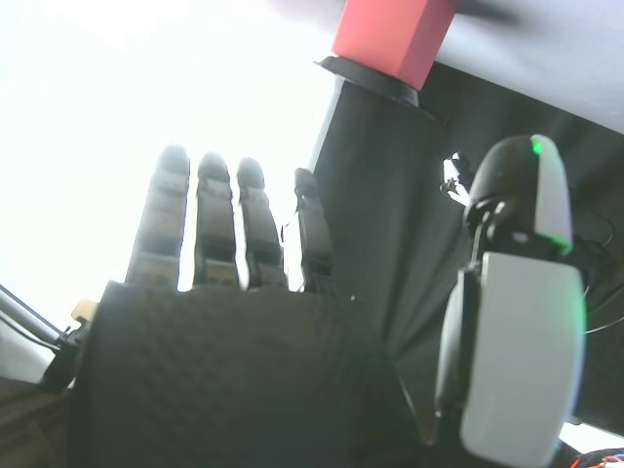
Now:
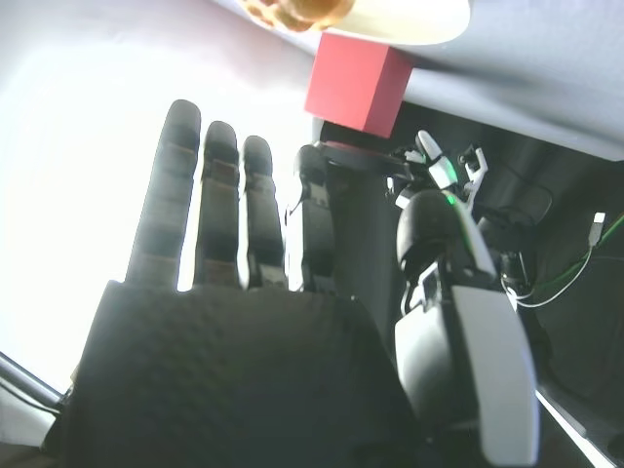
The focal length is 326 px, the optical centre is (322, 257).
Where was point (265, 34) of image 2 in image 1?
out of view
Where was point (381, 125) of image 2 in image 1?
[415, 73]
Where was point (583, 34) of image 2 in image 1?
out of view
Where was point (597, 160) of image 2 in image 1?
out of view
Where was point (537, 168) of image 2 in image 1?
[566, 145]
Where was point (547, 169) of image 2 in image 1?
[576, 147]
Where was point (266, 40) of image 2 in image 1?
out of view
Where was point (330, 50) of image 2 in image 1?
out of view
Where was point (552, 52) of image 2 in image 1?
out of view
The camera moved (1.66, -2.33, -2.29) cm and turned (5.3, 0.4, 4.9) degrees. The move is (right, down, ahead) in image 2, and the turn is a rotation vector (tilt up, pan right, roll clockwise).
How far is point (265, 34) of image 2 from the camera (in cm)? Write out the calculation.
In image 1: out of view, so can't triangulate
Depth by eye ≈ 67.2 cm
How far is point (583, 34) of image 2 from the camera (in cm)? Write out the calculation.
In image 1: out of view, so can't triangulate
Depth by eye ≈ 23.1 cm
